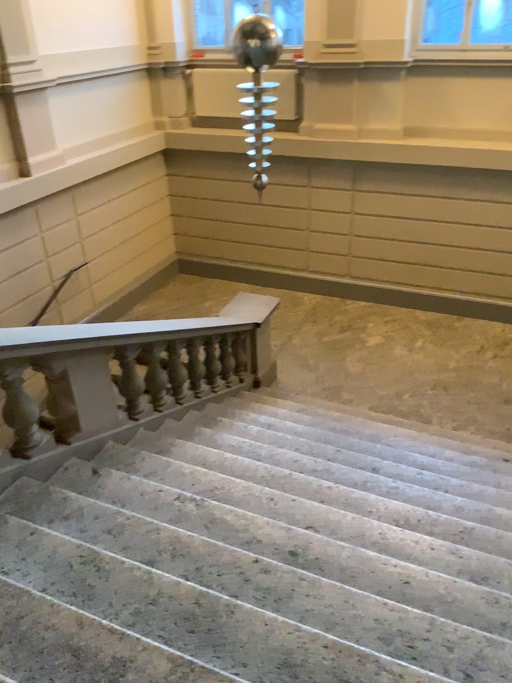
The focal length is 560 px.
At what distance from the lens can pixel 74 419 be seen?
3414 mm

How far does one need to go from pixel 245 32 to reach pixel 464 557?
13.5ft

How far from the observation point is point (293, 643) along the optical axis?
2.01m

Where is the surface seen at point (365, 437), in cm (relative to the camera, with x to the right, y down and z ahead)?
(91, 85, 465)

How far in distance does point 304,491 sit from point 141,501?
38.8 inches

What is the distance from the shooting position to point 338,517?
3.08 meters

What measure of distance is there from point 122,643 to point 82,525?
2.87ft

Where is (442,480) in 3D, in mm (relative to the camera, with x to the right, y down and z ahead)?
(1286, 1000, 3867)

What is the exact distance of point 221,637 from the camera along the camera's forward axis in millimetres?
2016

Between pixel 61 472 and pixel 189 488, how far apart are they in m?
0.71

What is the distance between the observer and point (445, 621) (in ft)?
7.41

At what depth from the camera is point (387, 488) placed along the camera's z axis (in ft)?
11.8

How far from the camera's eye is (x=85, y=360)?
11.1ft

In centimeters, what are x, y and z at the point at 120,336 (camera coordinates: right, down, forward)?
(-84, 1, 350)

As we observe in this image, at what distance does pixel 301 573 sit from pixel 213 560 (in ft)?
1.27

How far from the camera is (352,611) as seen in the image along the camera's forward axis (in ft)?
7.40

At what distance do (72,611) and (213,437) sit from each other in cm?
223

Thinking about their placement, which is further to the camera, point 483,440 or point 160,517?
point 483,440

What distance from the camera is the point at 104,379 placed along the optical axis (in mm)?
3604
